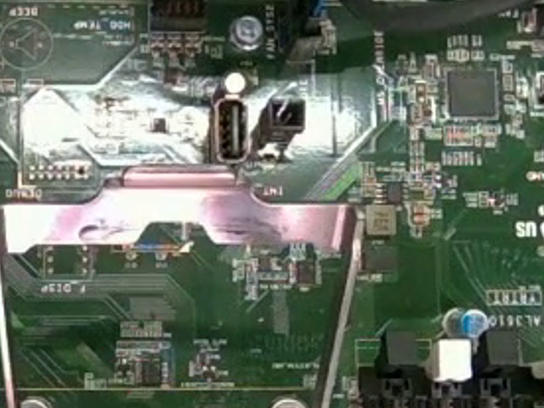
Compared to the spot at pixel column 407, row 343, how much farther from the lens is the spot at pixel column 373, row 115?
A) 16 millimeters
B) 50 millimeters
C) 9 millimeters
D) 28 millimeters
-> D)
